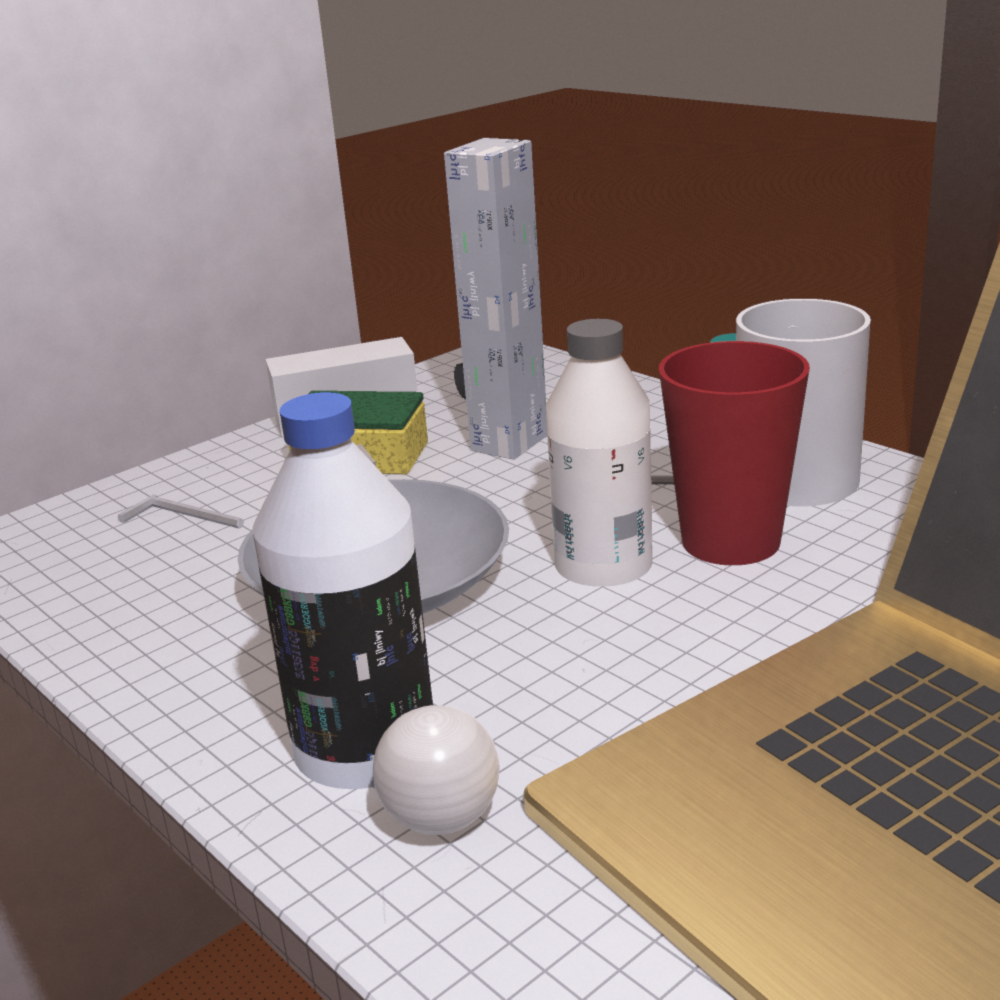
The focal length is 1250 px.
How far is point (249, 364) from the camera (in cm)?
124.1
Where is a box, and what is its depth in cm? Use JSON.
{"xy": [498, 293], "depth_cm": 82.5}
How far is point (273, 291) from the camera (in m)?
1.234
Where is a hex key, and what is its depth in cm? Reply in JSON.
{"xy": [181, 510], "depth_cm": 83.5}
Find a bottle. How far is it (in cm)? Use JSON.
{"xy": [339, 595], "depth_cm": 52.5}
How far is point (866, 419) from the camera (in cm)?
260.2
